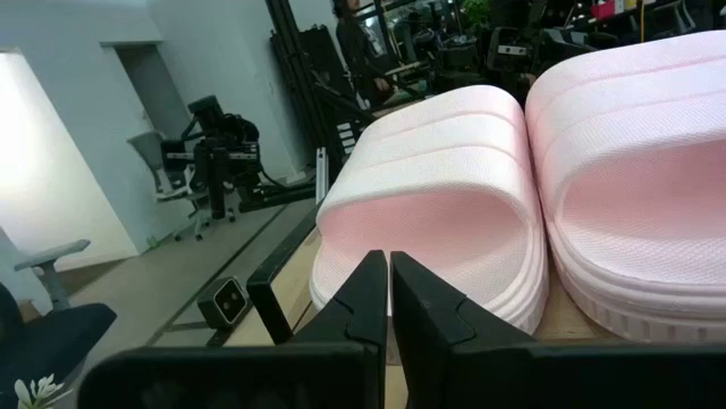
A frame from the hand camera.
Is it more than 2 m from the camera to pixel (x=252, y=63)?
yes
What's the straight distance from pixel (x=549, y=55) over to pixel (x=112, y=205)? Answer in a sentence.
Pixel (x=549, y=55) and pixel (x=112, y=205) are 4.01 m apart.
camera to pixel (x=100, y=143) distance pls
Answer in a sentence.
From the viewpoint of this photo, pixel (x=100, y=143) is 3.52 m away.
What distance separates pixel (x=112, y=205) from the camera? Answer in a sentence.
The distance between the camera and pixel (x=112, y=205) comes out to 3.51 m.
What is the distance between the camera and pixel (x=338, y=140)? Answer in a sentence.
The distance between the lens and pixel (x=338, y=140) is 0.80 m.
